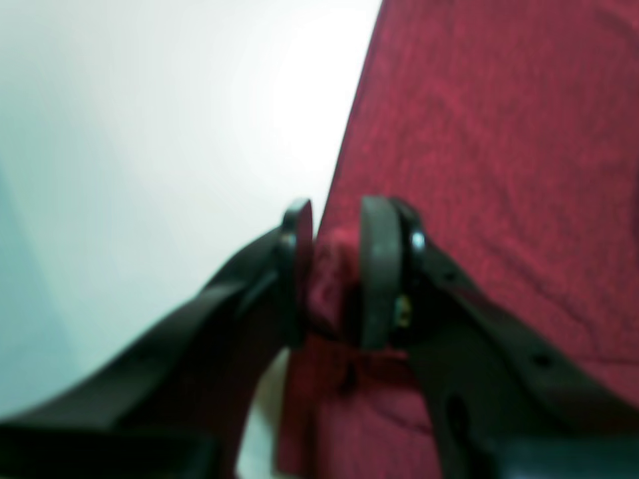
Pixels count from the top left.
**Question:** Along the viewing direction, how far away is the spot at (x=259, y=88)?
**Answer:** 18.7 cm

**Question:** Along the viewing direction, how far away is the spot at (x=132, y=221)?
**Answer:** 17.6 cm

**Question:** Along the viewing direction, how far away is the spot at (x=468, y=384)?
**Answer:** 7.1 cm

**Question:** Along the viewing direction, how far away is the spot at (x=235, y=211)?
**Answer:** 18.1 cm

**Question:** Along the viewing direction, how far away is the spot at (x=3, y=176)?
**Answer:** 17.3 cm

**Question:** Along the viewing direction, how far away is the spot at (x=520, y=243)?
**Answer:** 19.4 cm

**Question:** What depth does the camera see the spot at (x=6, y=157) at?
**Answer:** 17.4 cm

